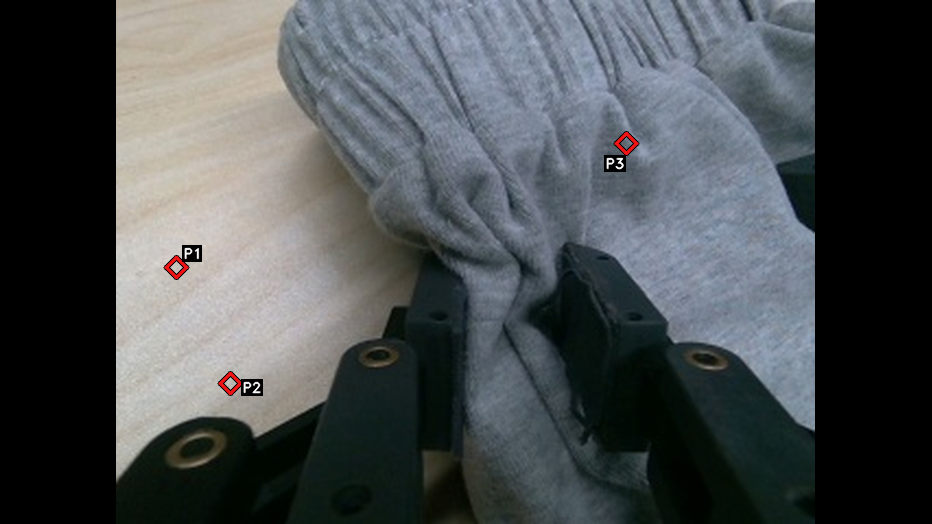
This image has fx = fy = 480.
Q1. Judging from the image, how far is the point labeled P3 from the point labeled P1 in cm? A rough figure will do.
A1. 10 centimetres.

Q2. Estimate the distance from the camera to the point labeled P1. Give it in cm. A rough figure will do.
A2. 10 centimetres.

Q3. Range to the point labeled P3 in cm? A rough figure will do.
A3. 11 centimetres.

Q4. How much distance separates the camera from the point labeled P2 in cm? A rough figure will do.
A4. 10 centimetres.

